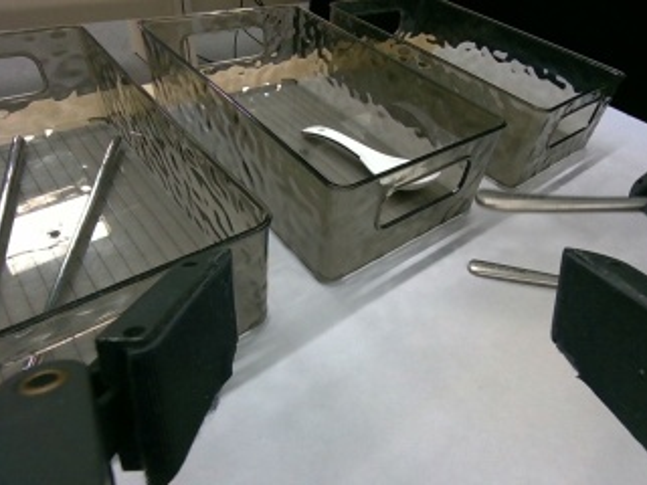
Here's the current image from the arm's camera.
How far apart are the spot at [603, 192] and the spot at [336, 358] in real space, point to point (inches)? A rough figure will do.
=> That's roughly 12in.
Would you say the spot at [603, 192] lies more than 40in from where the camera is? Return a boolean.
=> false
Is the spot at [336, 358] nearer to the point the photo was taken from than the spot at [108, 152]? Return a boolean.
=> true
which of the spot at [91, 427] and the spot at [13, 253] does the camera see from farther away
=> I'd go with the spot at [13, 253].
the camera and the spot at [136, 263] less than 30in apart? Return a boolean.
=> true
depth of the spot at [532, 348]
(in inches) A rough figure will do.
=> About 10in.
Find the distance between the spot at [136, 263] and the spot at [108, 152]. (in inches) A rough figure will do.
=> Roughly 5in in a straight line.
